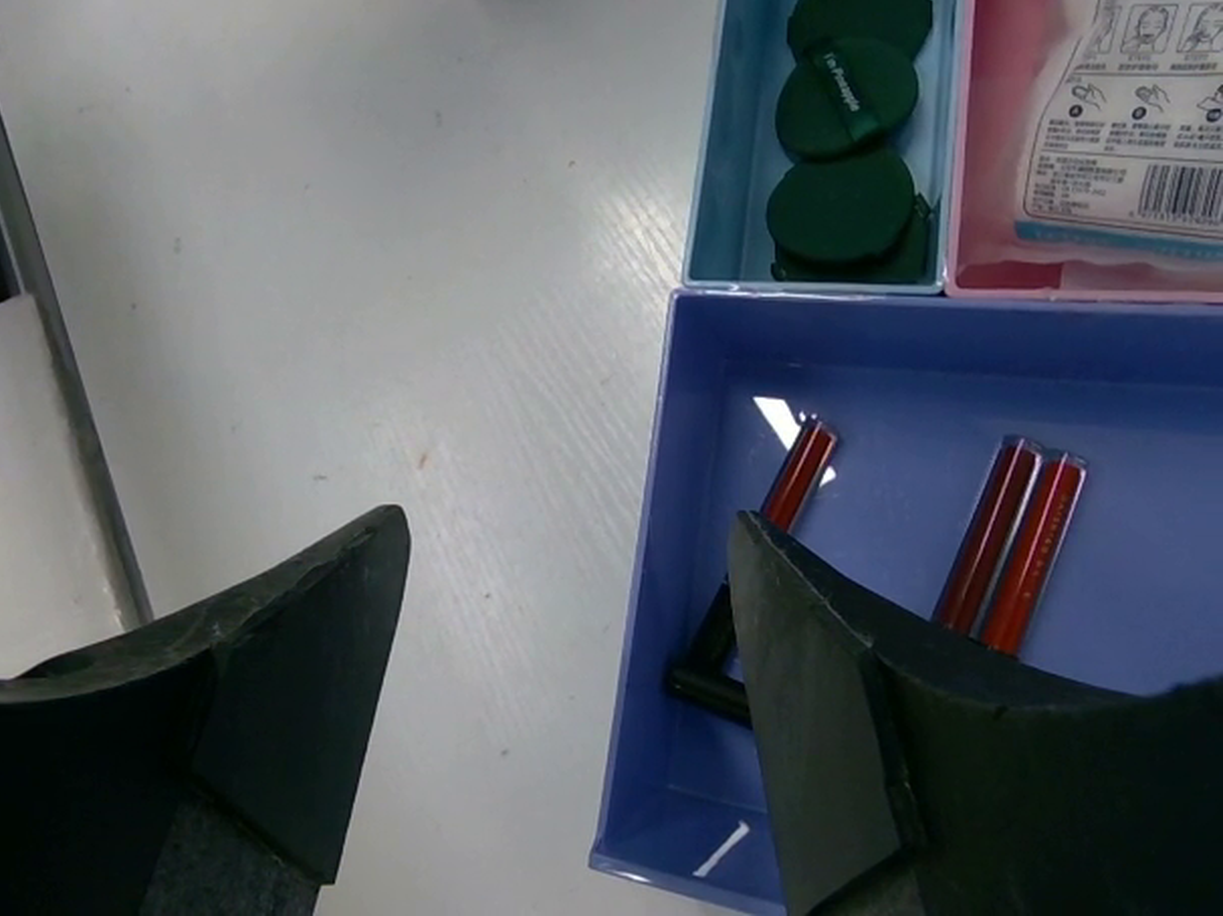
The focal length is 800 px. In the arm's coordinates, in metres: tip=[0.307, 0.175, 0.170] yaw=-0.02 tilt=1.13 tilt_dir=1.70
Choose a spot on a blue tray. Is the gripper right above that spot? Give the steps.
Blue tray: pixel (921, 380)
Where the gripper would land: (694, 567)
Error right in the image ≈ 0.079 m
Error up in the image ≈ 0.064 m
Image right, in the arm's axes = (cos(yaw), sin(yaw)) = (cos(-0.02), sin(-0.02)) = (1.000, -0.020)
Image up, in the arm's axes = (-sin(yaw), cos(yaw)) = (0.020, 1.000)
Move = error right × image right + error up × image up = 0.079 × (1.000, -0.020) + 0.064 × (0.020, 1.000) = (0.080, 0.062) m
Target = tip + move = (0.307, 0.175) + (0.080, 0.062) = (0.387, 0.237) m
Length of the move = √(0.080² + 0.062²) = 0.101 m
Lined up (within 0.02 m)? 0.101 ≥ 0.02, so no
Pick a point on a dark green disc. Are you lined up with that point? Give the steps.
Dark green disc: pixel (840, 210)
Where the gripper would land: (694, 567)
Error right in the image ≈ 0.057 m
Error up in the image ≈ 0.124 m
Image right, in the arm's axes = (cos(yaw), sin(yaw)) = (cos(-0.02), sin(-0.02)) = (1.000, -0.020)
Image up, in the arm's axes = (-sin(yaw), cos(yaw)) = (0.020, 1.000)
Move = error right × image right + error up × image up = 0.057 × (1.000, -0.020) + 0.124 × (0.020, 1.000) = (0.059, 0.123) m
Target = tip + move = (0.307, 0.175) + (0.059, 0.123) = (0.366, 0.298) m
Length of the move = √(0.059² + 0.123²) = 0.136 m
Lined up (within 0.02 m)? 0.136 ≥ 0.02, so no
